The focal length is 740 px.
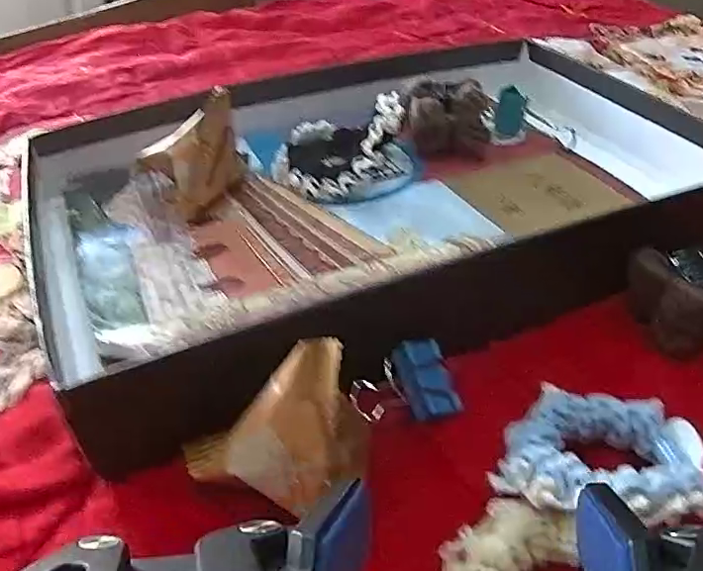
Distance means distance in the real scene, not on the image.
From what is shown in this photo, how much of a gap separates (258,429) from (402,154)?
227 mm

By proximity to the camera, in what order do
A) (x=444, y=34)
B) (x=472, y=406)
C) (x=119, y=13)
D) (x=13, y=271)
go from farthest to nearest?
(x=119, y=13) → (x=444, y=34) → (x=13, y=271) → (x=472, y=406)

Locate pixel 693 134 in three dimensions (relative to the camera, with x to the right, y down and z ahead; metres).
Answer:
(0.179, -0.083, 0.356)

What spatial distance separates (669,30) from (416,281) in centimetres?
52.7

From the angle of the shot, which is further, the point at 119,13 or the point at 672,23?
the point at 119,13

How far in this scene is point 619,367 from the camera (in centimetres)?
25.6

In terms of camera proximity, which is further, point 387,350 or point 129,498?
point 387,350

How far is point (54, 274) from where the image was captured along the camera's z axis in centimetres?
30.2

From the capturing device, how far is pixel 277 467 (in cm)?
20.0

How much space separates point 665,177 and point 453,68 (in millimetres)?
159

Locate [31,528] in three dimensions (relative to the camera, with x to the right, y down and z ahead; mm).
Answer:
(-105, 74, 210)

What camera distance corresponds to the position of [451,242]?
0.319m

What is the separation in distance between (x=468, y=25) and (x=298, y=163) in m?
0.323

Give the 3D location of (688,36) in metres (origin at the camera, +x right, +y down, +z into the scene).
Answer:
(0.305, -0.238, 0.607)

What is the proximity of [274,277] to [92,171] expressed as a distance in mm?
149

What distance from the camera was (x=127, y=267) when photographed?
12.45 inches

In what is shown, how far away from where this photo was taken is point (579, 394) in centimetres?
24.6

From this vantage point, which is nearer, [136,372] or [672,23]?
[136,372]

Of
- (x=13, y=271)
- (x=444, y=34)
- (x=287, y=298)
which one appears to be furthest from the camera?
(x=444, y=34)

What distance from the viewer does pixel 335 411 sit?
0.200m

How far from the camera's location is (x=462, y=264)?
0.246 meters

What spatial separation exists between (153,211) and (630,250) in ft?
0.732

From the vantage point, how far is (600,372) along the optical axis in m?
0.255
